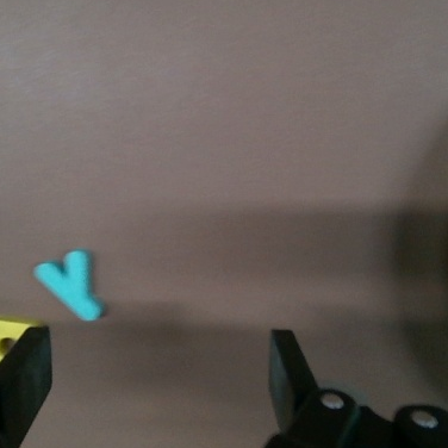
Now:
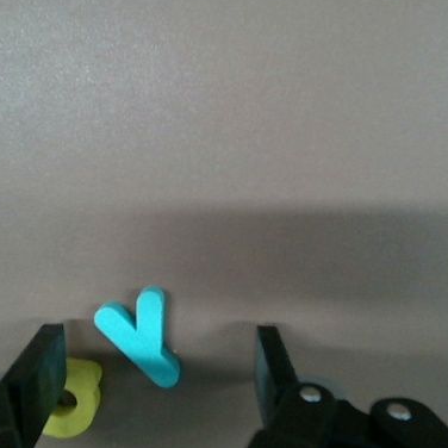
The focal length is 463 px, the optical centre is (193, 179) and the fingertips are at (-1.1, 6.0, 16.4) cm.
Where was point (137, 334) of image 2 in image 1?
[66, 281]
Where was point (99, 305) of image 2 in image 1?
[37, 263]
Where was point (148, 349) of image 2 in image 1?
[75, 292]
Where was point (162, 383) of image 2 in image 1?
[85, 317]
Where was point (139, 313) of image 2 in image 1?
[68, 266]
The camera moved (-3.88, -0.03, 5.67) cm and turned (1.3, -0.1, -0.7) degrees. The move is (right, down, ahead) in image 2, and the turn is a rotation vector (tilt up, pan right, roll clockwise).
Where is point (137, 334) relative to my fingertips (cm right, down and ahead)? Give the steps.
In image 1: (66, 281)
Lens distortion: small
With the camera's turn undone = (66, 281) rotated by (-1.3, 0.1, 0.7) degrees = (65, 290)
Parallax in x = 65 - 137 = -72 px
Pixels from centre = 65 - 193 = -128 px
Depth = (focal length · move right - pixels from centre · move ahead) / parallax = (463 · (-3.88) - (-128) · 5.67) / (-72) = (-1796.44 - (-725.76)) / (-72) = -1070.68 / (-72) = 14.9 cm
Right of the camera = (x - centre x) · depth / focal length = (137 - 193) · 14.9 / 463 = -1.8 cm
Down from the camera = (y - centre y) · depth / focal length = (334 - 179) · 14.9 / 463 = 5.0 cm
Offset = (right, down, depth) - fingertips = (-1.8, 5.0, 14.9) - (-1.1, 6.0, 16.4) = (-0.7, -1.0, -1.5) cm
If I closed now, would that point be between the fingertips? maybe
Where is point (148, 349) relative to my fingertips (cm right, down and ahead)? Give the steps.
In image 1: (75, 292)
Lens distortion: small
With the camera's turn undone = (75, 292) rotated by (-1.3, 0.1, 0.7) degrees = (74, 302)
Parallax in x = 74 - 148 = -74 px
Pixels from centre = 74 - 193 = -119 px
Depth = (focal length · move right - pixels from centre · move ahead) / parallax = (463 · (-3.88) - (-119) · 5.67) / (-74) = (-1796.44 - (-674.73)) / (-74) = -1121.71 / (-74) = 15.2 cm
Right of the camera = (x - centre x) · depth / focal length = (148 - 193) · 15.2 / 463 = -1.5 cm
Down from the camera = (y - centre y) · depth / focal length = (349 - 179) · 15.2 / 463 = 5.6 cm
Offset = (right, down, depth) - fingertips = (-1.5, 5.6, 15.2) - (-1.1, 6.0, 16.4) = (-0.4, -0.4, -1.2) cm
If I closed now, would that point be between the fingertips? yes
